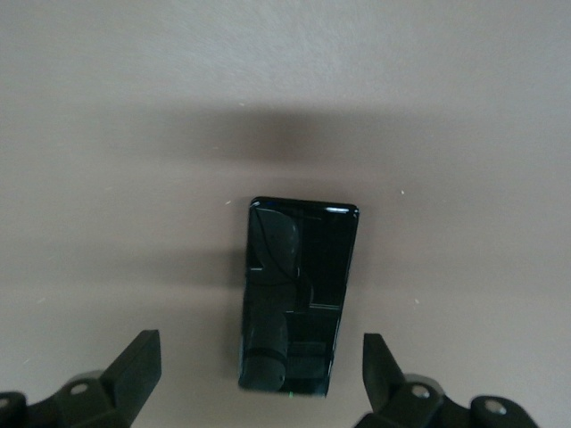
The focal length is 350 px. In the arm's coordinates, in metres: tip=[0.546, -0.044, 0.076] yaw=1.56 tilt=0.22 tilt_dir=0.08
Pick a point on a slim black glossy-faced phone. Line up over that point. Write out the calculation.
Slim black glossy-faced phone: pixel (300, 240)
Going straight down, the gripper lands at: (268, 268)
Offset right in the picture ≈ 0.022 m
Offset up in the picture ≈ 0.021 m
Picture right, in the arm's axes = (cos(yaw), sin(yaw)) = (cos(1.56), sin(1.56)) = (0.011, 1.000)
Picture up, in the arm's axes = (-sin(yaw), cos(yaw)) = (-1.000, 0.011)
Move = offset right × picture right + offset up × picture up = 0.022 × (0.011, 1.000) + 0.021 × (-1.000, 0.011) = (-0.021, 0.022) m
Goal = tip + move = (0.546, -0.044) + (-0.021, 0.022) = (0.525, -0.022) m
Distance to move = √((-0.021)² + 0.022²) = 0.030 m
Lined up before moving (within 0.02 m)? 0.030 ≥ 0.02, so no
